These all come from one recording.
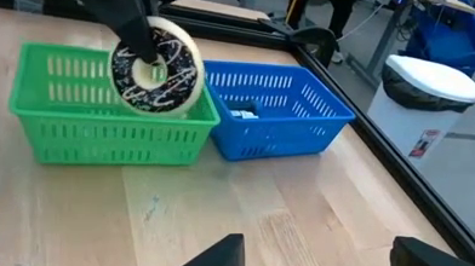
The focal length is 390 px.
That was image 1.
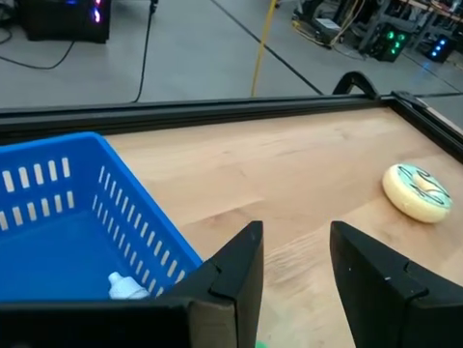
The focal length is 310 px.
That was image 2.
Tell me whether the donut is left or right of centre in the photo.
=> right
